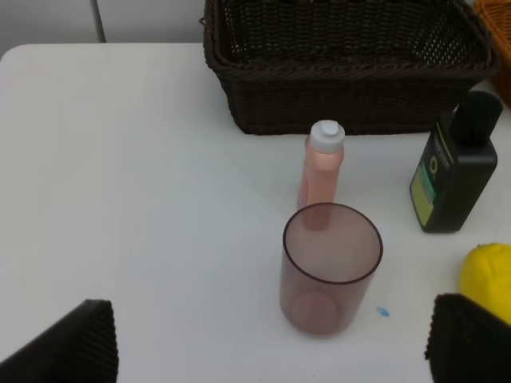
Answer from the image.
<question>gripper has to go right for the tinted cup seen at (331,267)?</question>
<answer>Yes</answer>
